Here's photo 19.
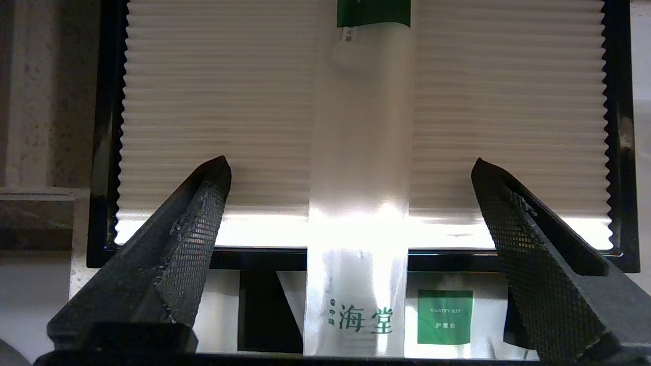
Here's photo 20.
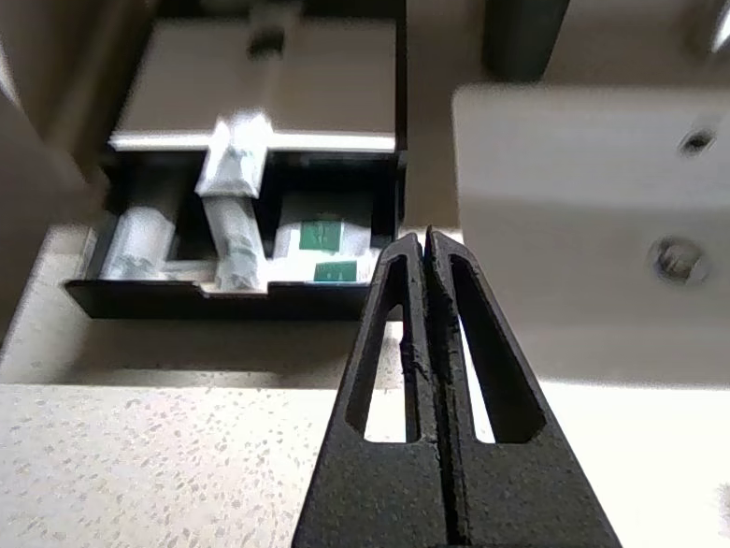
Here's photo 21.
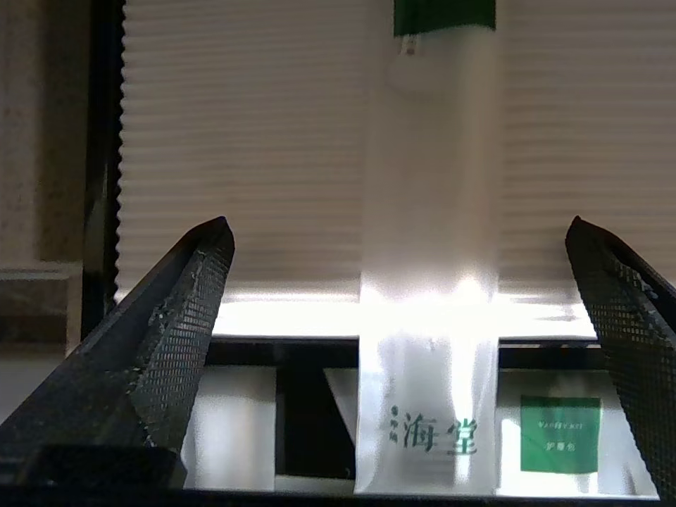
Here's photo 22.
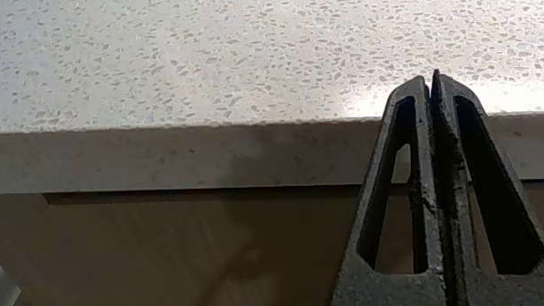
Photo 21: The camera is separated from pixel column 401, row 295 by 0.120 meters.
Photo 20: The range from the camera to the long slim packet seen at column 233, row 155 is 0.389 meters.
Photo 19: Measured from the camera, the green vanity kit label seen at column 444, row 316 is 0.172 meters away.
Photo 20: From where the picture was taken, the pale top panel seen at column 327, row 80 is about 0.451 meters away.
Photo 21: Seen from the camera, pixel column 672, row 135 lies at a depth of 0.125 meters.
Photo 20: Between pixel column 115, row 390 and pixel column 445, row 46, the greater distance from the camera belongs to pixel column 445, row 46.
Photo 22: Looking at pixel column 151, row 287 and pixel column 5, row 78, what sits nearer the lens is pixel column 5, row 78.
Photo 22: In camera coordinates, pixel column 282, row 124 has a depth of 0.249 meters.
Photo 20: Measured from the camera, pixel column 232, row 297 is 0.380 meters away.
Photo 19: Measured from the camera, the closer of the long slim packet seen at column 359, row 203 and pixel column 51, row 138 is the long slim packet seen at column 359, row 203.
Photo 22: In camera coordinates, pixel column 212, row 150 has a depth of 0.268 meters.
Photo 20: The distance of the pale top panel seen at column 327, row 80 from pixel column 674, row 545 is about 0.373 meters.
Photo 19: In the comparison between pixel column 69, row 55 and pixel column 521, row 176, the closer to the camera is pixel column 521, row 176.
